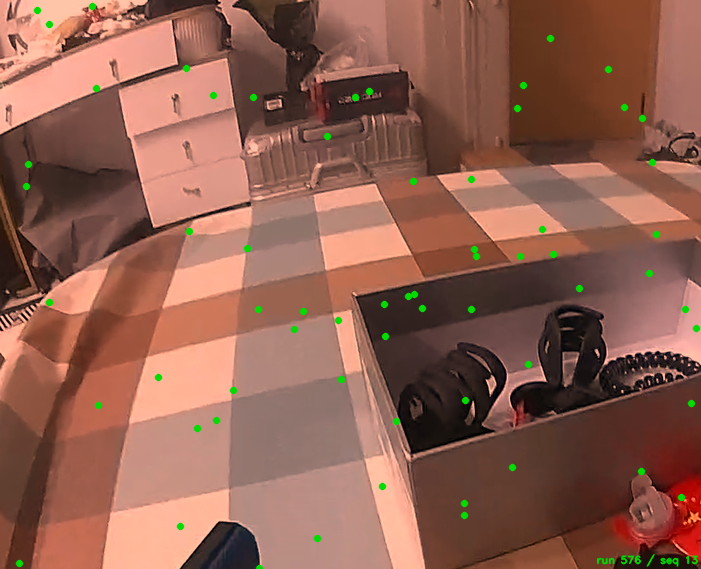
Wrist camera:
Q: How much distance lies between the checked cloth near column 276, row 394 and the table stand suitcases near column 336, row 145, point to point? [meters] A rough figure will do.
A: 1.2
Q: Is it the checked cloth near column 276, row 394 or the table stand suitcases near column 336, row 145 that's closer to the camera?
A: checked cloth
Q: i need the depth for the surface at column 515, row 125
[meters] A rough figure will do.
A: 2.1
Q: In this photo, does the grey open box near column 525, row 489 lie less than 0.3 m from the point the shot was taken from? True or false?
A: true
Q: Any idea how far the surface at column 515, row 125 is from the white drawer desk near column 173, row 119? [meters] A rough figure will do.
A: 1.4
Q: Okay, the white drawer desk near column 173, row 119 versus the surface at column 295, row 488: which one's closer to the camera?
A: surface at column 295, row 488
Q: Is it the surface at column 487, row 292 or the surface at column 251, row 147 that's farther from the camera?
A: surface at column 251, row 147
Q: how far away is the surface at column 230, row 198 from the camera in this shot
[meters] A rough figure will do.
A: 1.6
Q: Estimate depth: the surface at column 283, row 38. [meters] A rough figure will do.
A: 1.7
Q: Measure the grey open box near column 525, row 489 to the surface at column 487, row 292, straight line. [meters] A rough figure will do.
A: 0.1
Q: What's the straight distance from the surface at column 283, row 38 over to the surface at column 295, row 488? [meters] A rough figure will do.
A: 1.7
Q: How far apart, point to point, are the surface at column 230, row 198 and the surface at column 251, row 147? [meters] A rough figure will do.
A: 0.3
